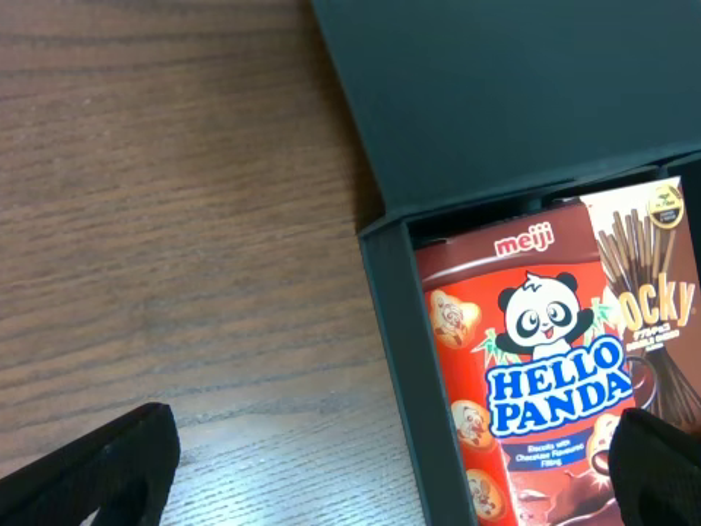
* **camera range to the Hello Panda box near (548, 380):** 17.3 centimetres
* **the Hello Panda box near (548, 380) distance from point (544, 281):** 3.8 centimetres
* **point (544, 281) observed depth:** 17.3 centimetres
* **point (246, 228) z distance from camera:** 24.5 centimetres
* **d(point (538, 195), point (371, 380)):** 12.8 centimetres
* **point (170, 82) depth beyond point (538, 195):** 4.8 centimetres
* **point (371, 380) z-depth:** 25.2 centimetres
